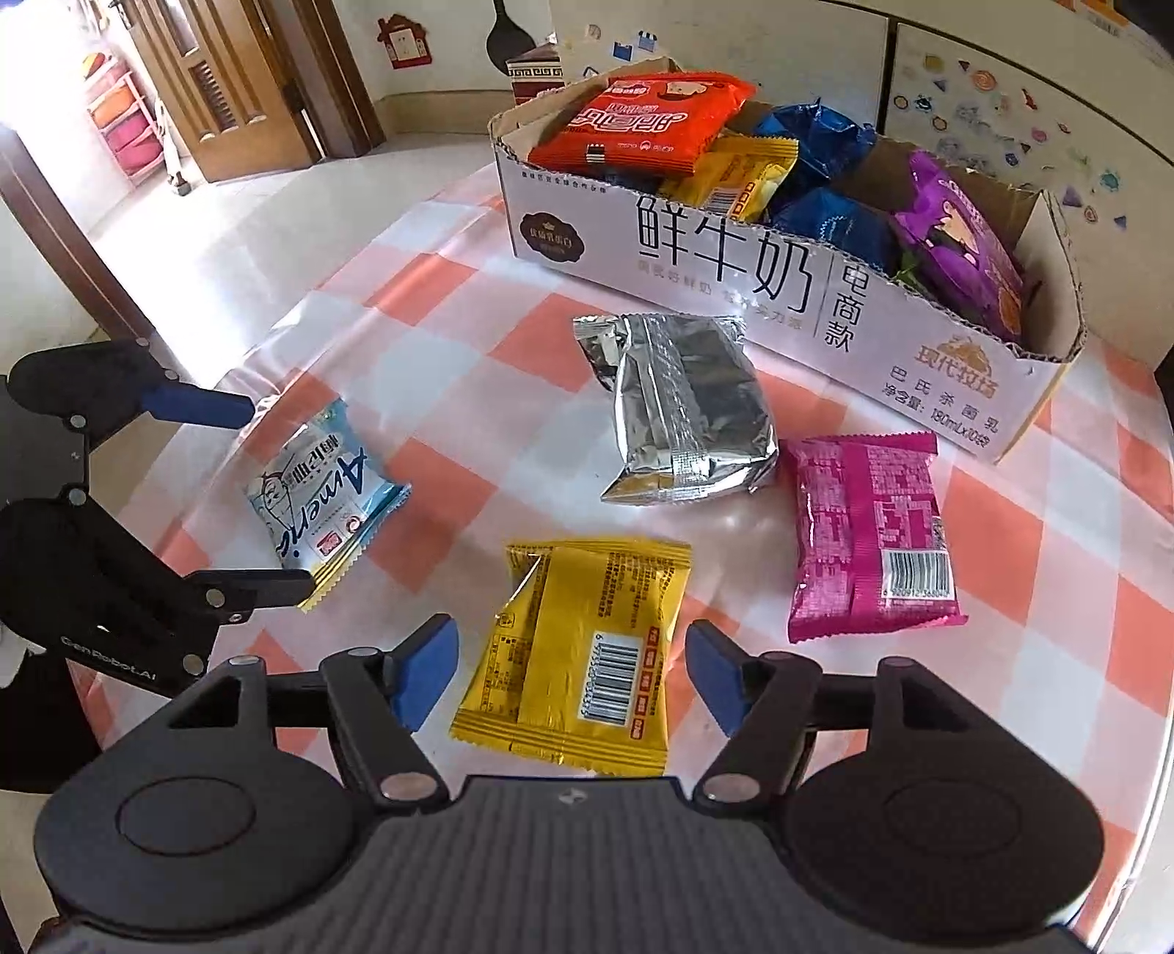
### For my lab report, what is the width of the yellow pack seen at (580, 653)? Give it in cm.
6 cm

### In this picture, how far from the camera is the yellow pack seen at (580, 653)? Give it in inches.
Roughly 7 in from the viewpoint.

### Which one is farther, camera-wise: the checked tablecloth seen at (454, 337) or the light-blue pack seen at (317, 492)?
Farther: the checked tablecloth

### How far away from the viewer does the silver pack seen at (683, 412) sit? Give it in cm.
Roughly 19 cm from the viewpoint.

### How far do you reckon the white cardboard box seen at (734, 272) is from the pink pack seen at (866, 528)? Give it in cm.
It's about 12 cm.

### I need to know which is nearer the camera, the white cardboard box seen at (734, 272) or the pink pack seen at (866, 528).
It looks like the pink pack is nearer.

